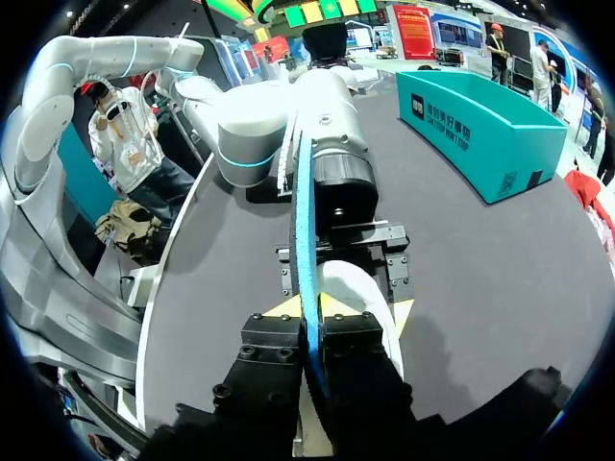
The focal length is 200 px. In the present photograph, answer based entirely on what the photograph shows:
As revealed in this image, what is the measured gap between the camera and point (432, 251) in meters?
0.227

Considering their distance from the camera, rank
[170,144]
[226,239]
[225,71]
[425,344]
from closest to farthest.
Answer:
[425,344], [226,239], [170,144], [225,71]

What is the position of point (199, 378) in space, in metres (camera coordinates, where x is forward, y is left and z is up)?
(0.182, 0.149, -0.213)

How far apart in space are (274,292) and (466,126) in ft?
1.277

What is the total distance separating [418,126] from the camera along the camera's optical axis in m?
0.397

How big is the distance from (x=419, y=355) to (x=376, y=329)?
14.6 centimetres

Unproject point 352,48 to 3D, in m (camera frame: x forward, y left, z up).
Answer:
(5.015, -1.449, 5.950)

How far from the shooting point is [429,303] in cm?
18.8

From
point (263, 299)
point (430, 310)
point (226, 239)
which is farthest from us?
point (226, 239)

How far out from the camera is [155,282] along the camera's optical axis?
1.111 ft

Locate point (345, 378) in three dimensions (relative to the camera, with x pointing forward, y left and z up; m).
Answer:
(0.057, -0.013, -0.058)

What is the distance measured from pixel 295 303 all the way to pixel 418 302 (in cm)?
16.4

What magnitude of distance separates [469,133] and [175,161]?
2.273 metres

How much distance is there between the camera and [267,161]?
0.310m

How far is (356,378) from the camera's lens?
57 mm

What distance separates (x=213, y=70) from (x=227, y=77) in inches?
27.84

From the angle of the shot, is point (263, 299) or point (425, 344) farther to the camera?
point (263, 299)

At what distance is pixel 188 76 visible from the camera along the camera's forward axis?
0.332 meters

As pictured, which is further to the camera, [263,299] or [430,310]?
[263,299]

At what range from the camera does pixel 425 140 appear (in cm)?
38.7

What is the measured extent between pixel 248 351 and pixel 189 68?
0.610m

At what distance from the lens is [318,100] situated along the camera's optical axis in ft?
0.743

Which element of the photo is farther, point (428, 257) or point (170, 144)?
point (170, 144)
